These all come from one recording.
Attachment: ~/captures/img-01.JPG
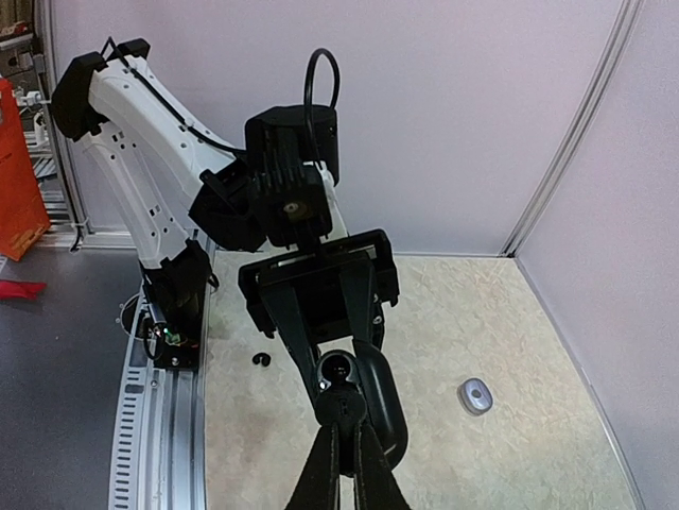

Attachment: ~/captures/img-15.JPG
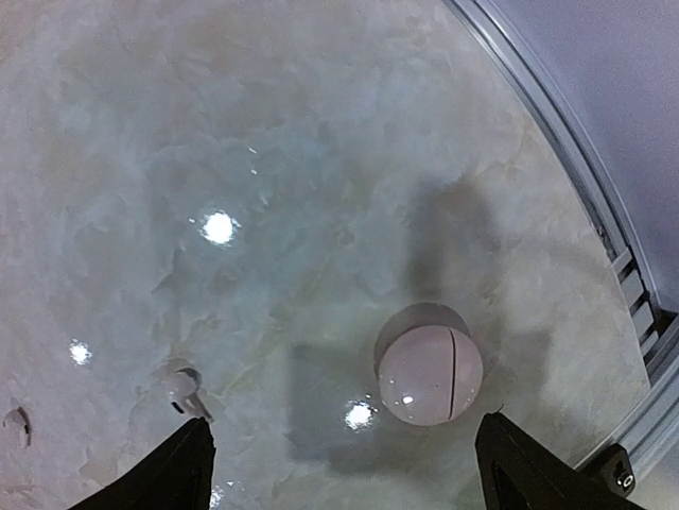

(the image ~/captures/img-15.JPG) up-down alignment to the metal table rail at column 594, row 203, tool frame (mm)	up by 41
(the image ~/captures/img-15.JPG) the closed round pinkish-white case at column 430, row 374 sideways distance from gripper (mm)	right by 40
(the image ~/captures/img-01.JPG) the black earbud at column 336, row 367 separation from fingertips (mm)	51
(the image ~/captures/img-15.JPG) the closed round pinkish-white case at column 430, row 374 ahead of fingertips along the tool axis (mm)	55
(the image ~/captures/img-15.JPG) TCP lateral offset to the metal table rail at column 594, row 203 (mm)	right by 146
